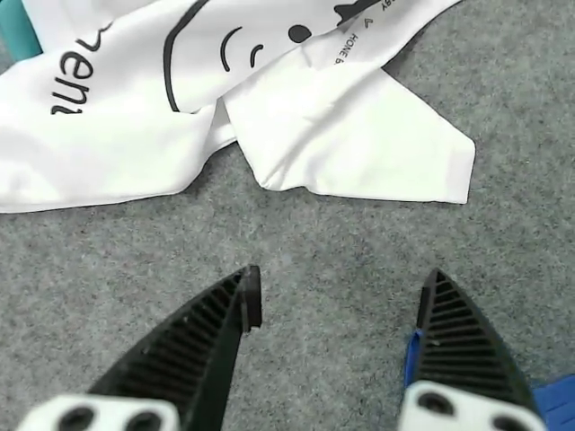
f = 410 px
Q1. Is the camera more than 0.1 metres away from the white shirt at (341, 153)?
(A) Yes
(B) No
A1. A

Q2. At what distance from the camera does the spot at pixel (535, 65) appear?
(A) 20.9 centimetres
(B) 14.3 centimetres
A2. A

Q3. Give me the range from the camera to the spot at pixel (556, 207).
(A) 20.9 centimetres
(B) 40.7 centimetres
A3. A

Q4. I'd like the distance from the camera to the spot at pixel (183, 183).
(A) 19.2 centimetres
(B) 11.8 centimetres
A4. A

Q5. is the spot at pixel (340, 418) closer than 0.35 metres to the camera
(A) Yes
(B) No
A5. A

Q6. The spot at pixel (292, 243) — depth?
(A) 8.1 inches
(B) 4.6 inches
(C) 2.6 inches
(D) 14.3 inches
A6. A

